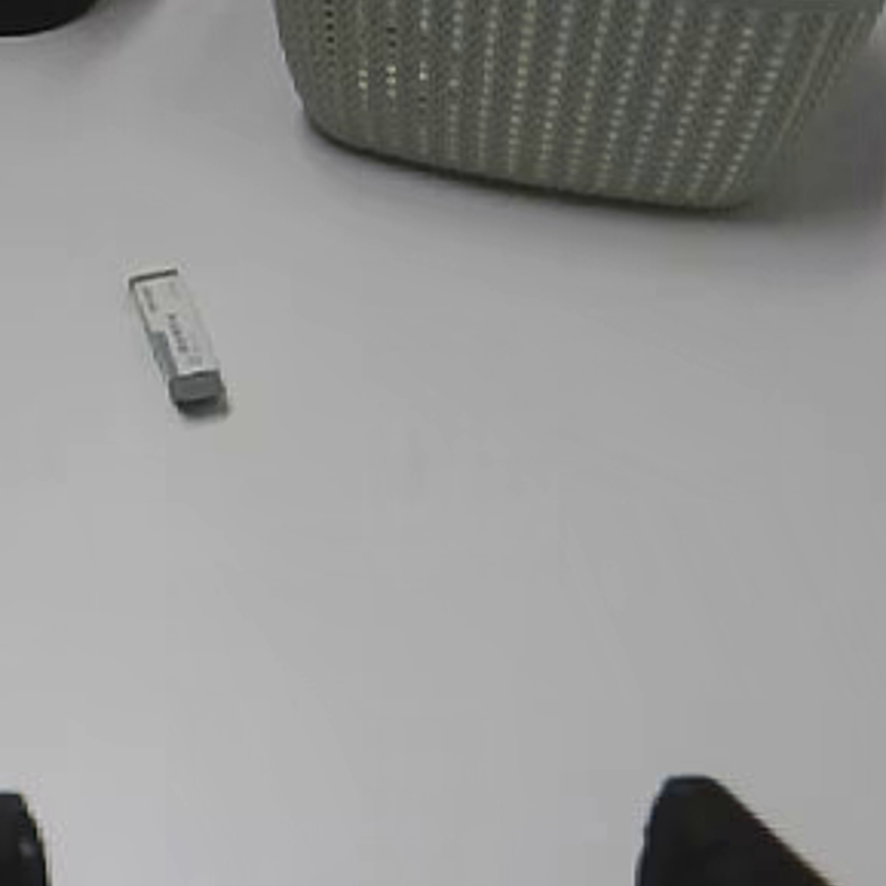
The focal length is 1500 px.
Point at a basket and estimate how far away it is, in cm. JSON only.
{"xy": [590, 53], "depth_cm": 46.9}
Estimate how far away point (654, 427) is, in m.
0.461
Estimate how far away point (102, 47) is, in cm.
56.5
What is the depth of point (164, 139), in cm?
53.4
